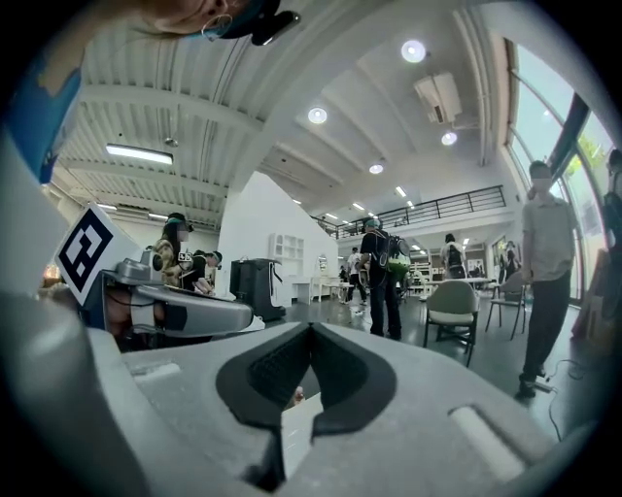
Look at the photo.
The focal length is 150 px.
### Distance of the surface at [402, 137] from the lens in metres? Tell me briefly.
Depth: 4.41 metres.

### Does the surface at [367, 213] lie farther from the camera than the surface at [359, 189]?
yes

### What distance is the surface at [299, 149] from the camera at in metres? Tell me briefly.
Its depth is about 5.67 metres.

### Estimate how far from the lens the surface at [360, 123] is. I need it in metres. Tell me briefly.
About 4.17 metres.

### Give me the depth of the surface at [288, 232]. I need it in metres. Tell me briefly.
Depth: 4.20 metres.

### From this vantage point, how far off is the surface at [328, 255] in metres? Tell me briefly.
It's 5.30 metres away.

